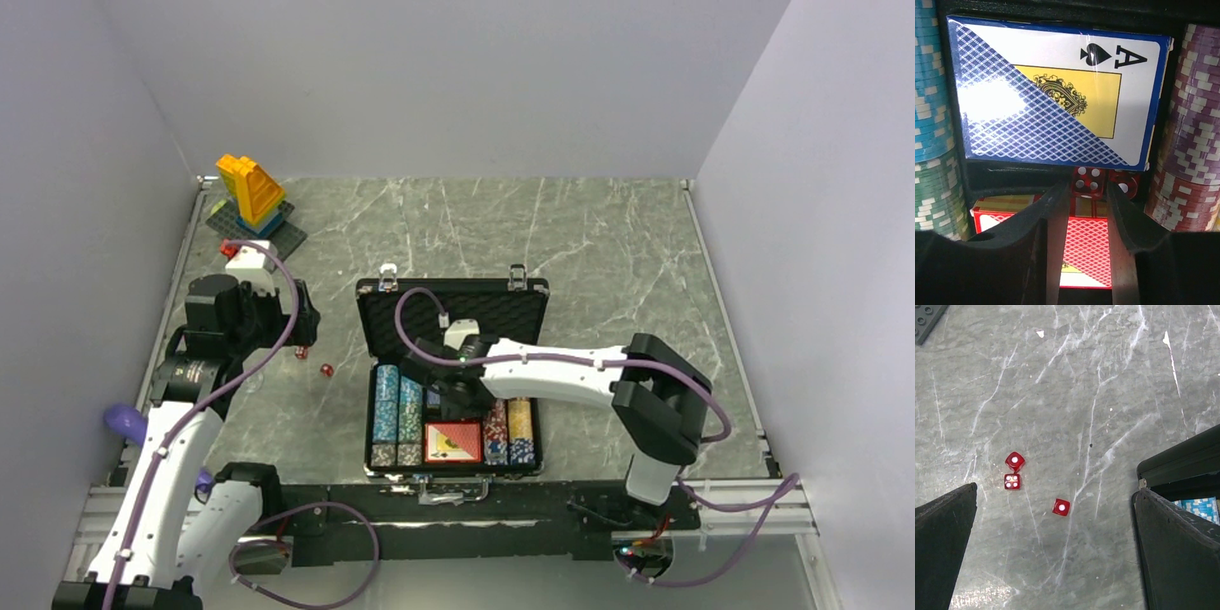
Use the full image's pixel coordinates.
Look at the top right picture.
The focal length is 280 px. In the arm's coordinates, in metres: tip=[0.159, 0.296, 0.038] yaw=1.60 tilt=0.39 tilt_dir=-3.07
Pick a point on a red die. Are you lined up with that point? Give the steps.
Red die: pixel (1088, 178)
Going straight down, the gripper lands at: (1087, 180)
Gap right in the picture ≈ 0.001 m
Gap up in the picture ≈ 0.002 m
Picture right, in the arm's axes = (cos(yaw), sin(yaw)) = (cos(1.60), sin(1.60)) = (-0.029, 1.000)
Picture up, in the arm's axes = (-sin(yaw), cos(yaw)) = (-1.000, -0.029)
Move = gap right × picture right + gap up × picture up = 0.001 × (-0.029, 1.000) + 0.002 × (-1.000, -0.029) = (-0.002, 0.001) m
Target = tip + move = (0.159, 0.296) + (-0.002, 0.001) = (0.157, 0.297) m
Distance to move = √((-0.002)² + 0.001²) = 0.002 m
Lined up (within 0.02 m)? 0.002 < 0.02, so yes
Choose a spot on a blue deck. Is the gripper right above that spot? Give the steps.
Blue deck: pixel (1046, 95)
Going straight down, the gripper lands at: (1087, 180)
Gap right in the picture ≈ -0.017 m
Gap up in the picture ≈ 0.052 m
Picture right, in the arm's axes = (cos(yaw), sin(yaw)) = (cos(1.60), sin(1.60)) = (-0.029, 1.000)
Picture up, in the arm's axes = (-sin(yaw), cos(yaw)) = (-1.000, -0.029)
Move = gap right × picture right + gap up × picture up = -0.017 × (-0.029, 1.000) + 0.052 × (-1.000, -0.029) = (-0.052, -0.019) m
Target = tip + move = (0.159, 0.296) + (-0.052, -0.019) = (0.107, 0.277) m
Distance to move = √((-0.052)² + (-0.019)²) = 0.055 m
Lined up (within 0.02 m)? 0.055 ≥ 0.02, so no
